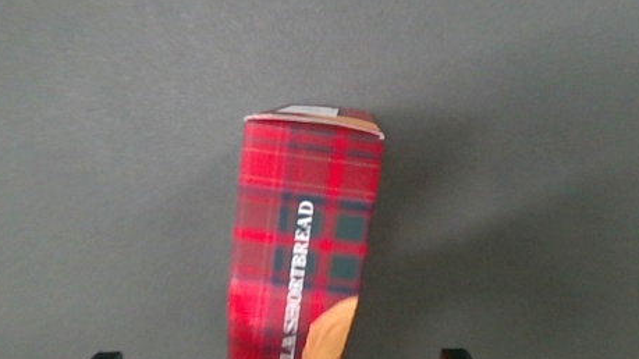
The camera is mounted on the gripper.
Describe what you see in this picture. A red tartan box with the word "SHORTBREAD" in white letters lies on a plain grey surface, with small dark tips showing at the bottom edge.
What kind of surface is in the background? A plain grey surface
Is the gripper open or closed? It looks open
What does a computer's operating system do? It manages the computer's hardware and lets other programs run.
